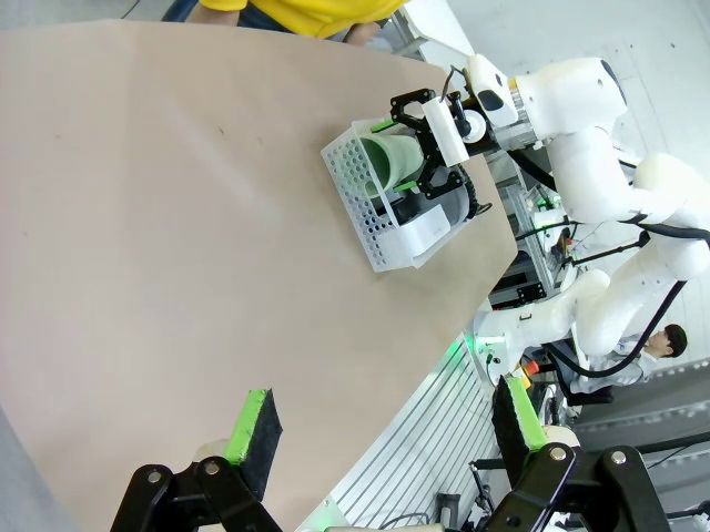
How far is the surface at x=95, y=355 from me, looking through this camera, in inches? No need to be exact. ~11 in
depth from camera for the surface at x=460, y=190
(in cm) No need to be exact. ~66 cm
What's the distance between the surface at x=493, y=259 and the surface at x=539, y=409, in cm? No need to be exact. ~55 cm
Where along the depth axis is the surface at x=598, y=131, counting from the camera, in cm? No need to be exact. ~41 cm
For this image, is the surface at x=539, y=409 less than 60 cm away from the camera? no
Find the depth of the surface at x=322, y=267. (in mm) ~505 mm
